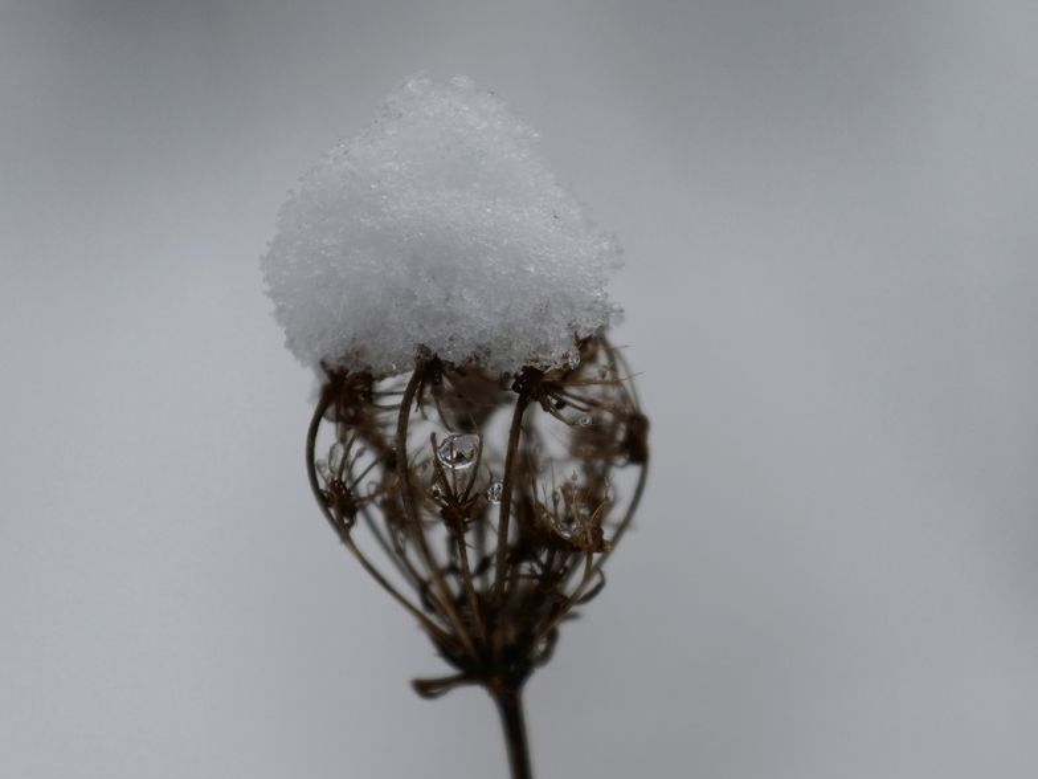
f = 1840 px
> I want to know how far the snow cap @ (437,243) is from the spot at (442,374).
0.011 m
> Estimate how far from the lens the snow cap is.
0.151 m
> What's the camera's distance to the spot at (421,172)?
0.154 m
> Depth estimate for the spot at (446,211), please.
0.152 m
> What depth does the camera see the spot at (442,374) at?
0.154 m
